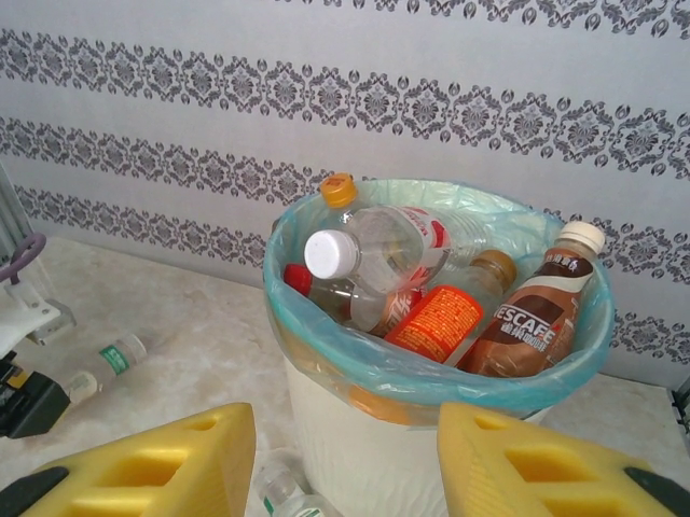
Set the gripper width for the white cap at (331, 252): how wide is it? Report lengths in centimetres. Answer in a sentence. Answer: The true width of the white cap at (331, 252) is 3.5 cm.
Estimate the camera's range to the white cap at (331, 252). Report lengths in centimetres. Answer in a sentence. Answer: Seen from the camera, the white cap at (331, 252) lies at a depth of 27.1 cm.
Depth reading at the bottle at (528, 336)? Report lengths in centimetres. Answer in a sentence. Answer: From the lens, the bottle at (528, 336) is about 29.9 cm away.
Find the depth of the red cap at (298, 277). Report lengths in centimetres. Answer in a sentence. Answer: The distance between the camera and the red cap at (298, 277) comes out to 34.0 cm.
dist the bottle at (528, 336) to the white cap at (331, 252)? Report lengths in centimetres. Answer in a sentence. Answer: The direct distance between the bottle at (528, 336) and the white cap at (331, 252) works out to 15.3 cm.
